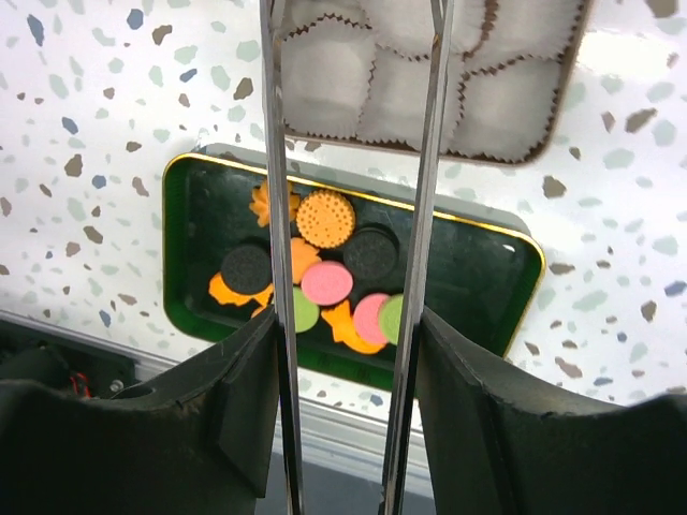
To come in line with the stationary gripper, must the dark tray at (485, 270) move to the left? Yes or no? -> Yes
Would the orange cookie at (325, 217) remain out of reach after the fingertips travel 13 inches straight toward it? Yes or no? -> No
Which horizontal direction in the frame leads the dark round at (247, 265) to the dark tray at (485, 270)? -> Right
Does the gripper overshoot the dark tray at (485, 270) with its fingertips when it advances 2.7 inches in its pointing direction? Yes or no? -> No
